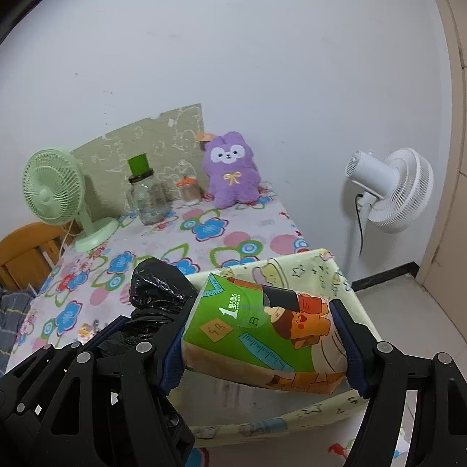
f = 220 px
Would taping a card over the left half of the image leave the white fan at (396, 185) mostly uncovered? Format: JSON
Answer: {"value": "yes"}
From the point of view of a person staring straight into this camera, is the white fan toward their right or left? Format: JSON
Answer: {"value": "left"}
